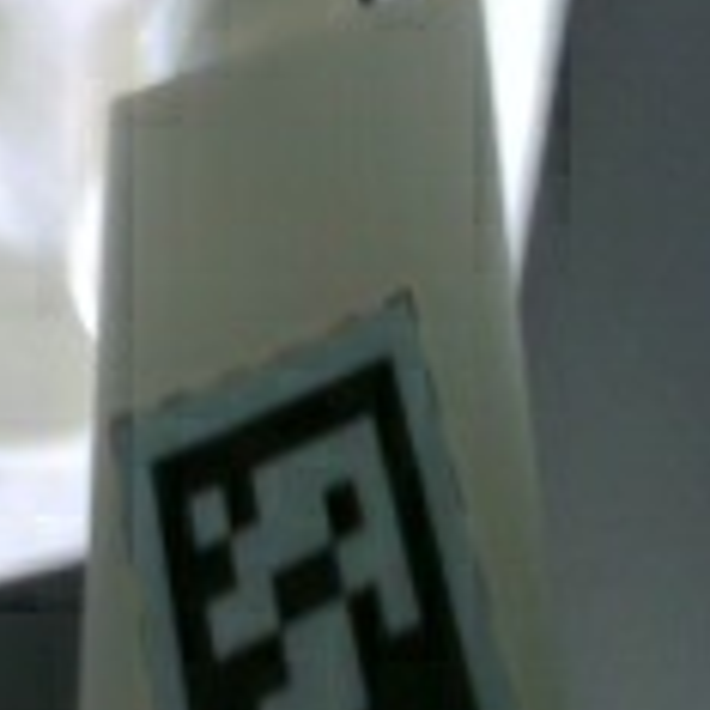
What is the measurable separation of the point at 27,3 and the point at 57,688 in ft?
0.503

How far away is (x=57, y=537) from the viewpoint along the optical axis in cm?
18.9

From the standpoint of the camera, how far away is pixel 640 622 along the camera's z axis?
34.0 cm

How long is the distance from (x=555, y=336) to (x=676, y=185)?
35 mm

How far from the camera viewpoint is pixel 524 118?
168mm

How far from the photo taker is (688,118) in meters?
0.225

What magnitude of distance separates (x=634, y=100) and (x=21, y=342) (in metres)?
0.134

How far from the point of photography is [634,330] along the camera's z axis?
259 mm

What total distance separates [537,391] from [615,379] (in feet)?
0.074

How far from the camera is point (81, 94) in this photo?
0.540 feet

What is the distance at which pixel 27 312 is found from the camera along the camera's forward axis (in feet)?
0.577

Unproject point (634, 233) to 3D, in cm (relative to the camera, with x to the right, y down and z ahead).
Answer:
(6.6, -1.7, 24.0)

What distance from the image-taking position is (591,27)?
20.5 centimetres

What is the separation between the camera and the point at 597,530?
0.304m

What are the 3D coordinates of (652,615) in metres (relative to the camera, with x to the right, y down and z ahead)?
(0.099, 0.049, 0.339)

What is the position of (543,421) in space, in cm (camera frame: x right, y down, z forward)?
(5.0, 1.0, 26.9)

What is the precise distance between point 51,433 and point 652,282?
0.501 ft
